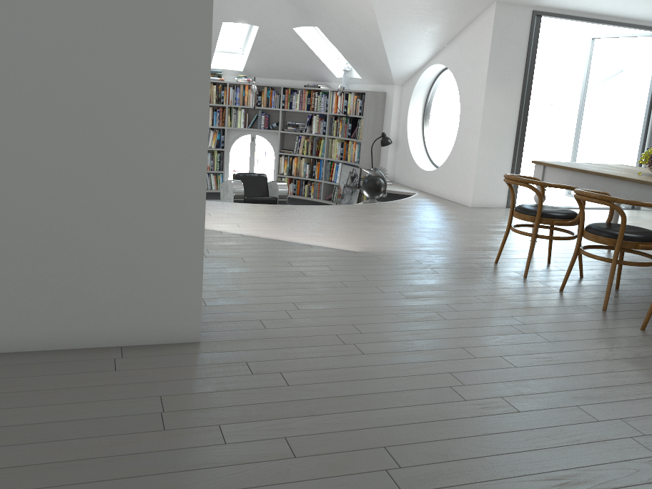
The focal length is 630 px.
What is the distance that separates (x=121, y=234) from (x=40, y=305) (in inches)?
18.3

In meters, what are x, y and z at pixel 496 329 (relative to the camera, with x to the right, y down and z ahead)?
(0.95, 0.47, 3.55)

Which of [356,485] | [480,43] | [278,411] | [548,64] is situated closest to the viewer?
[356,485]

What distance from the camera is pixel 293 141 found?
11.3 metres

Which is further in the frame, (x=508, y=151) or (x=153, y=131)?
(x=508, y=151)

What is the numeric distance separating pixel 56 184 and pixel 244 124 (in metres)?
8.60

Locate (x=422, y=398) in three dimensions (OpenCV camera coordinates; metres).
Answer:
(0.40, 0.64, 2.65)

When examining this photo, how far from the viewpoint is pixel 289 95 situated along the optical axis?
1088 cm

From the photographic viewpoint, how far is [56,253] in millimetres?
2735

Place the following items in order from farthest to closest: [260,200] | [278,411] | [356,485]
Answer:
1. [260,200]
2. [278,411]
3. [356,485]

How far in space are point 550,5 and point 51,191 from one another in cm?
677

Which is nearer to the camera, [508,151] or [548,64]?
[508,151]

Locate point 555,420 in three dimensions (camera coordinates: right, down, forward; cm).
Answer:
(91, 70, 256)

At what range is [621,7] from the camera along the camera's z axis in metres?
7.74

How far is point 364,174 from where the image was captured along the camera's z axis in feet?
33.1

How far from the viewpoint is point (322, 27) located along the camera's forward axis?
9.25 m

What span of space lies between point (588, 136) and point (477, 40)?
72.9 feet

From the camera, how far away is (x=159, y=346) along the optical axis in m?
2.96

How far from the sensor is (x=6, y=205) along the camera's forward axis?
8.60 ft

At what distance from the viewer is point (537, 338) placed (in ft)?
11.4

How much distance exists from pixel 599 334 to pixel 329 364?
169 cm

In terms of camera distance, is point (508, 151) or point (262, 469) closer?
point (262, 469)

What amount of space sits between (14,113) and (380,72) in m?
7.53
